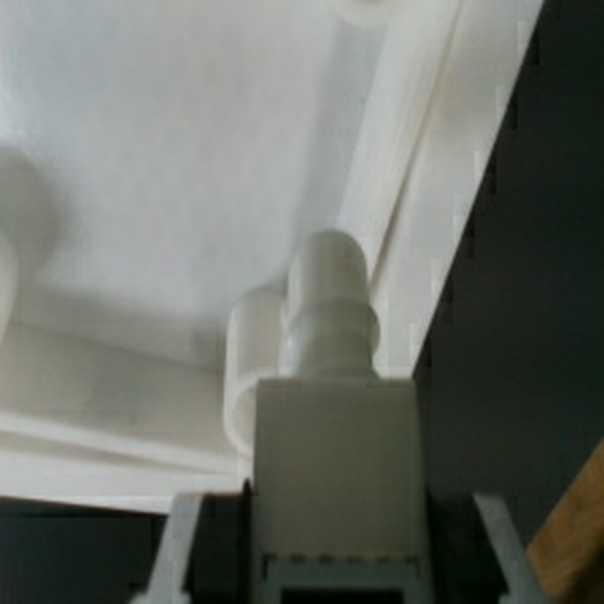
Straight-line distance, the point at column 141, row 357 to the slab seen at column 190, row 190 (millimetres)? Roughly is fine. Leave out the unit. 55
the depth at the slab seen at column 190, row 190 (millimetres)? Roughly is fine. Leave out the unit. 157
What is the true 3D distance from the point at column 281, row 308 to the point at column 535, row 144 (millimetres)? Roughly is fine. Leave out the unit. 103
